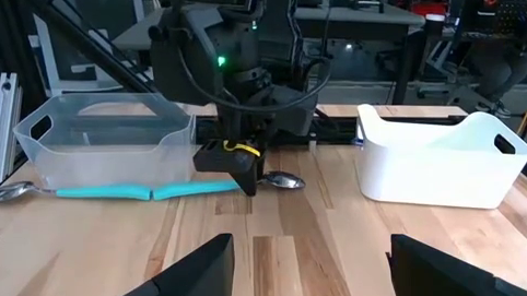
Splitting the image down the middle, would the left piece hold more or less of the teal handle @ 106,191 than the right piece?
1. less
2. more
2

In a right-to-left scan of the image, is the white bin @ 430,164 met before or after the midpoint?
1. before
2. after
1

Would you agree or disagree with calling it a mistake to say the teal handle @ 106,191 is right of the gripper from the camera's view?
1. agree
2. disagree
1

